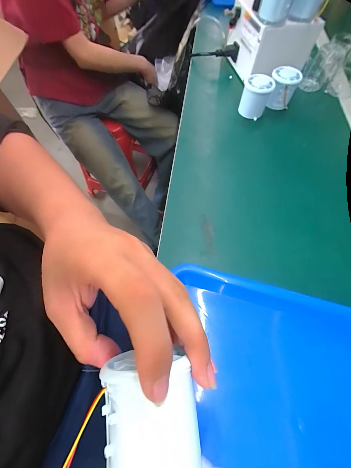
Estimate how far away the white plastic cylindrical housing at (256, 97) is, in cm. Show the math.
Edge pixels: (264, 74), (244, 118)
Physical size ≈ 9.9 cm
Apparent size = sqrt((264 - 244)^2 + (118 - 74)^2) = 48 px
Focal length ≈ 200 px
Depth = focal length * physical size / apparent size = 200 * 9.9 / 48 = 41.2 cm
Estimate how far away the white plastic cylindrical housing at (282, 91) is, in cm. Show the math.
Edge pixels: (287, 65), (280, 110)
Physical size ≈ 9.5 cm
Apparent size = sqrt((287 - 280)^2 + (110 - 65)^2) = 46 px
Depth = focal length * physical size / apparent size = 200 * 9.5 / 46 = 41.3 cm
